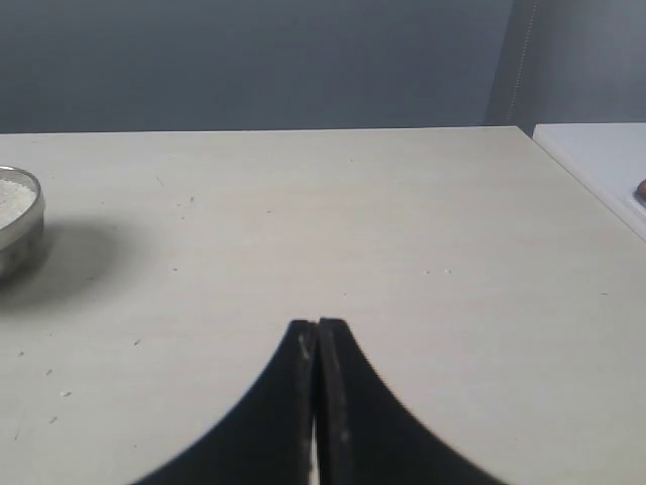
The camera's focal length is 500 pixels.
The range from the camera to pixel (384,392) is 85 millimeters.
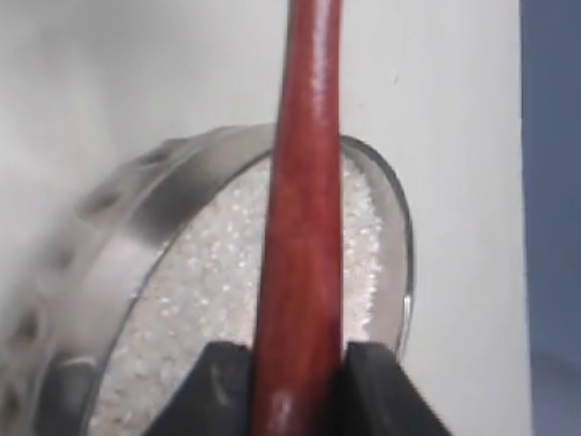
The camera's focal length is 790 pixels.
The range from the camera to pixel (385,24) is 325 millimeters.
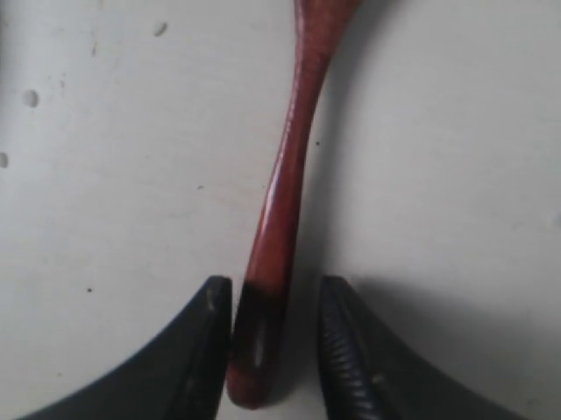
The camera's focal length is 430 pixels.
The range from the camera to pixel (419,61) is 125 millimeters.
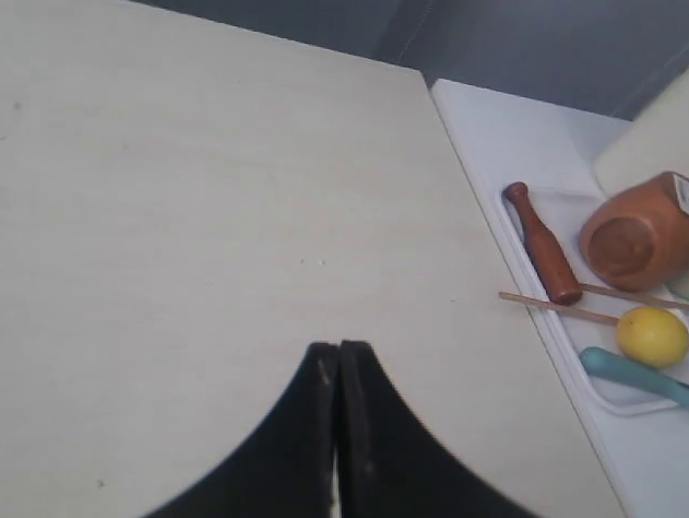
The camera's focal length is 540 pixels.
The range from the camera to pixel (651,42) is 1224 millimeters.
